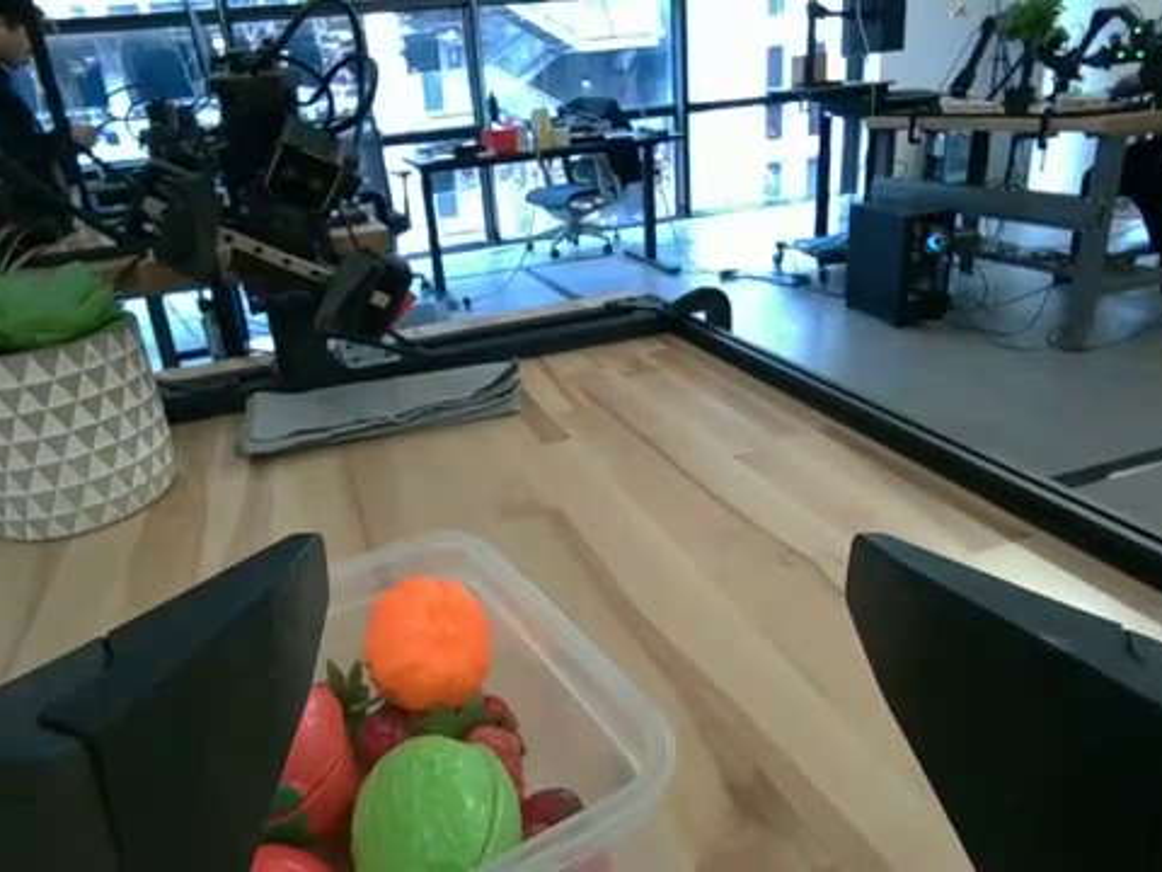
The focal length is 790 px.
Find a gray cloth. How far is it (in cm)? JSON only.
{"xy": [294, 422], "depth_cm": 64.8}
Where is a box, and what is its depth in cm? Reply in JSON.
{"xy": [579, 759], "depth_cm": 31.2}
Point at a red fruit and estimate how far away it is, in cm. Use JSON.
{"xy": [553, 798], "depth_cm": 27.3}
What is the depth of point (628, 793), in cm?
21.4
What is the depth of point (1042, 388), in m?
2.825
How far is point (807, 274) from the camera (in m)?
4.407
